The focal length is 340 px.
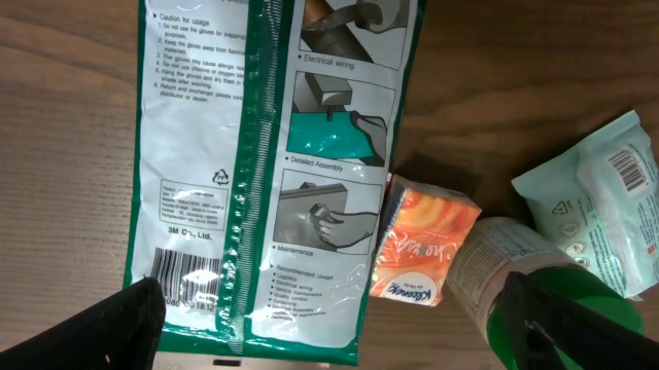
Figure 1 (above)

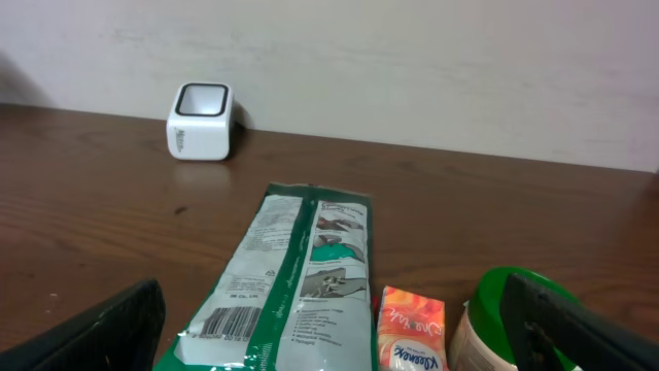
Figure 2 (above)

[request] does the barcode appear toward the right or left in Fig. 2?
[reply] left
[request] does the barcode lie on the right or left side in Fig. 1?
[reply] left
